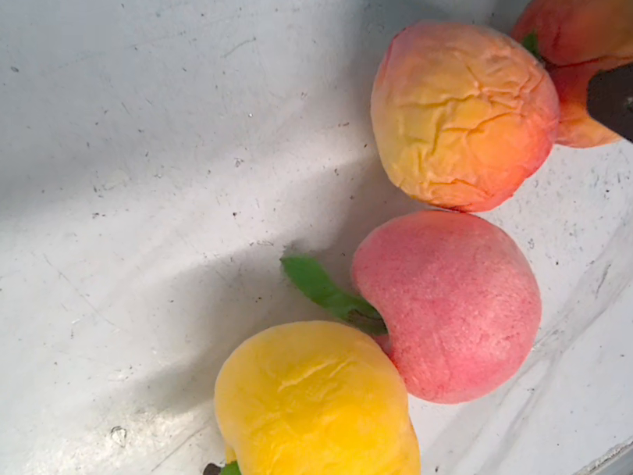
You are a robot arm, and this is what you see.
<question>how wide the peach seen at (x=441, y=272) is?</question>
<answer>Around 5.7 cm</answer>
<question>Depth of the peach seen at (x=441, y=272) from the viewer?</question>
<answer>Around 18.2 cm</answer>
